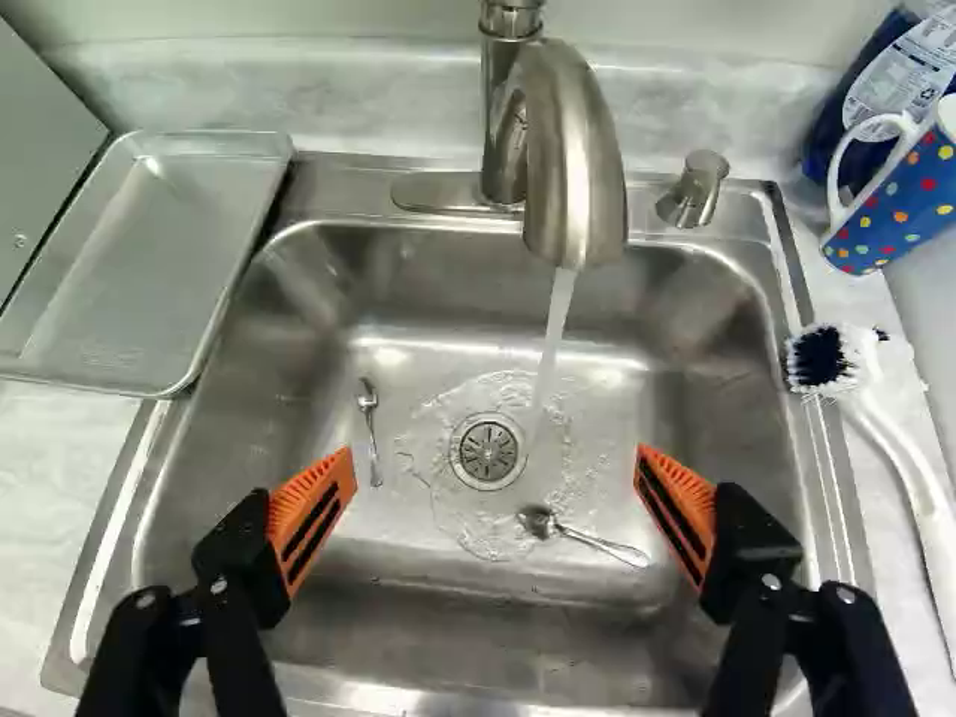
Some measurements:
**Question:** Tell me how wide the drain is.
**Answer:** The drain measures 102 millimetres across.

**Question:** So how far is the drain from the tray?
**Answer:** The distance separating the drain and the tray is roughly 457 millimetres.

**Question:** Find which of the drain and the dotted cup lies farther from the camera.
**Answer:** Between the drain and the dotted cup, the object deeper in the scene is the drain.

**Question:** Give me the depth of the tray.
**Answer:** The tray has a depth from the camera of 367 millimetres.

